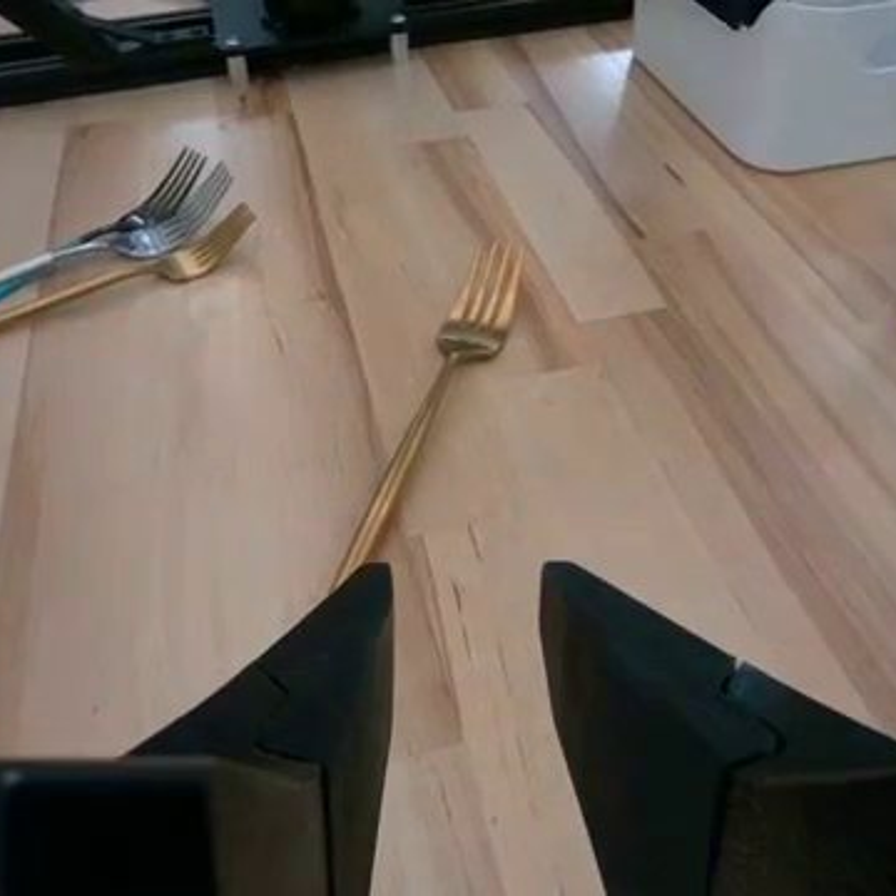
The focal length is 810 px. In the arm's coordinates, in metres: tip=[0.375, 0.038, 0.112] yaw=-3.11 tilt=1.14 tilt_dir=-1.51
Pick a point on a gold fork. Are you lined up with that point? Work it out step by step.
Gold fork: at (476, 334)
Going straight down, the gripper lands at: (475, 883)
Gap right in the image ≈ 0.013 m
Gap up in the image ≈ 0.203 m
Image right, in the arm's axes = (cos(yaw), sin(yaw)) = (cos(-3.11), sin(-3.11)) = (-1.000, -0.032)
Image up, in the arm's axes = (-sin(yaw), cos(yaw)) = (0.032, -1.000)
Move = gap right × image right + gap up × image up = 0.013 × (-1.000, -0.032) + 0.203 × (0.032, -1.000) = (-0.007, -0.203) m
Goal = tip + move = (0.375, 0.038) + (-0.007, -0.203) = (0.368, -0.165) m
Distance to move = √((-0.007)² + (-0.203)²) = 0.203 m
Lined up (within 0.02 m)? 0.203 ≥ 0.02, so no
